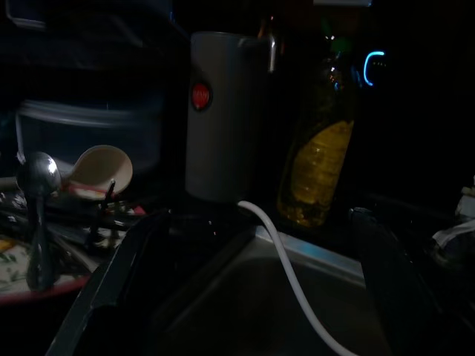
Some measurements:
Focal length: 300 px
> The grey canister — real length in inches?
around 9.4 in
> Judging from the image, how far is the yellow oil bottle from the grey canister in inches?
around 6.1 in
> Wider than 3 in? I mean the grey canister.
yes
